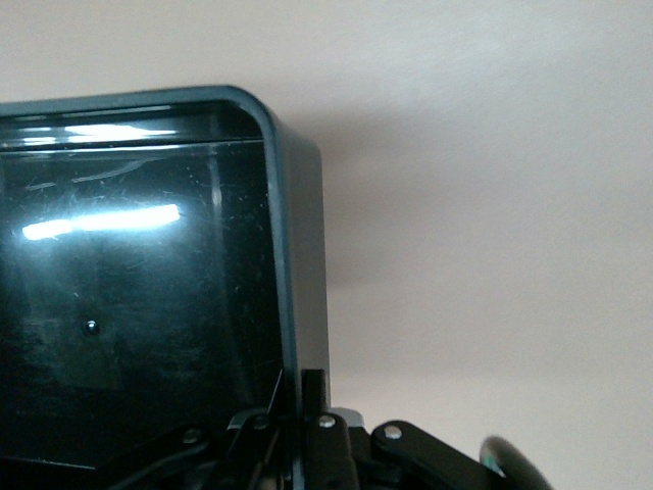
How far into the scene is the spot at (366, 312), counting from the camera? 0.348 meters
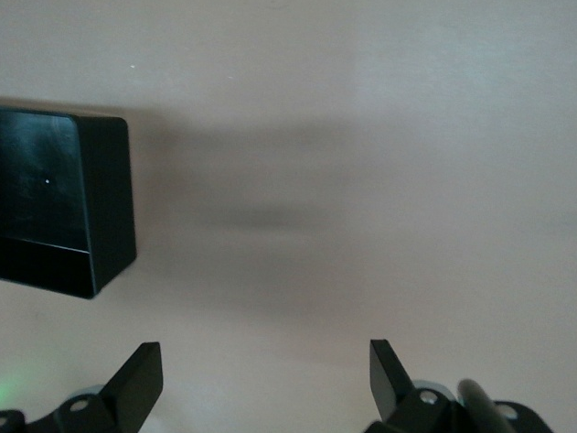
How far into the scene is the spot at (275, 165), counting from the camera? 0.460 meters
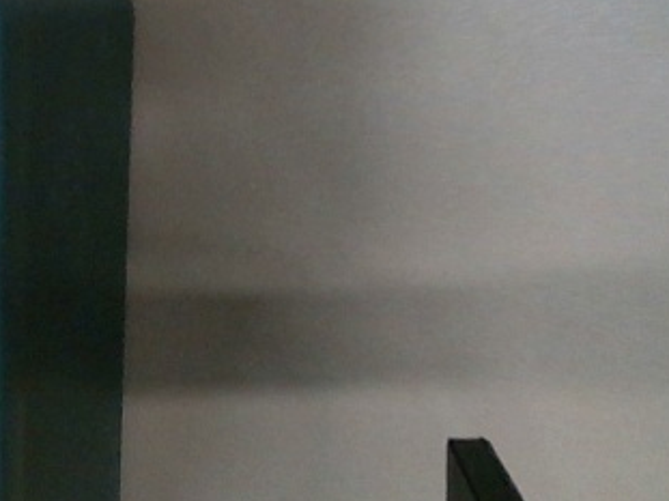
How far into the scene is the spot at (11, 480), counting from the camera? 0.135 meters
